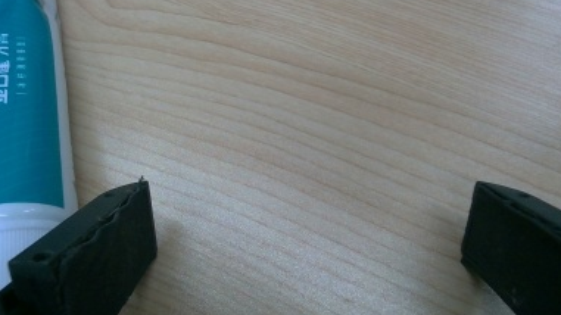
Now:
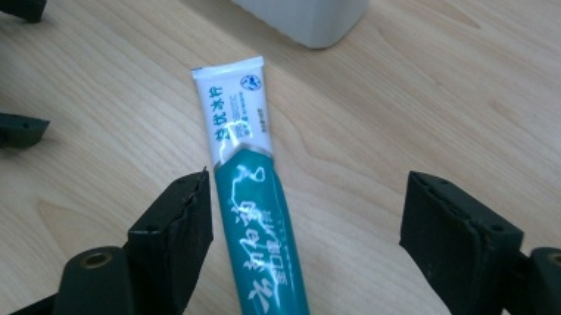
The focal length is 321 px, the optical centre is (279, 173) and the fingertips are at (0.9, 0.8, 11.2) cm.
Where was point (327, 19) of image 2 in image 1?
out of view
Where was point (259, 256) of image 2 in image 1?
out of view
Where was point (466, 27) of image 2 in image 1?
out of view
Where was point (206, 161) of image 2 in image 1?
out of view
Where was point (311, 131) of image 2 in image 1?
out of view
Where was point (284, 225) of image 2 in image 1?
[30, 48]
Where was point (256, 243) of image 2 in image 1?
out of view
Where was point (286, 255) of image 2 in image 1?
[19, 74]
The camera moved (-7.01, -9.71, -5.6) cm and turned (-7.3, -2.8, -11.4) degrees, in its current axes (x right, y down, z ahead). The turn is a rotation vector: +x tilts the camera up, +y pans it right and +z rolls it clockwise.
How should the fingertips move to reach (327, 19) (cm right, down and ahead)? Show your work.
Same point in image 1: out of view, so can't triangulate
Depth ≈ 19.1 cm
Right of the camera = (x - centre x) · depth / focal length = (327 - 279) · 19.1 / 321 = 2.9 cm
Down from the camera = (y - centre y) · depth / focal length = (19 - 173) · 19.1 / 321 = -9.2 cm
From the fingertips = (right, down, depth) - fingertips = (2.9, -9.2, 19.1) - (0.9, 0.8, 11.2) = (2.0, -10.0, 7.9) cm
Would the fingertips close on that exact spot? no
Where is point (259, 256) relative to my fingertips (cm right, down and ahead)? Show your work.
Same point in image 1: out of view, so can't triangulate
Depth ≈ 15.1 cm
Right of the camera = (x - centre x) · depth / focal length = (259 - 279) · 15.1 / 321 = -0.9 cm
Down from the camera = (y - centre y) · depth / focal length = (256 - 173) · 15.1 / 321 = 3.9 cm
From the fingertips = (right, down, depth) - fingertips = (-0.9, 3.9, 15.1) - (0.9, 0.8, 11.2) = (-1.8, 3.1, 3.9) cm
Would the fingertips close on that exact spot? no
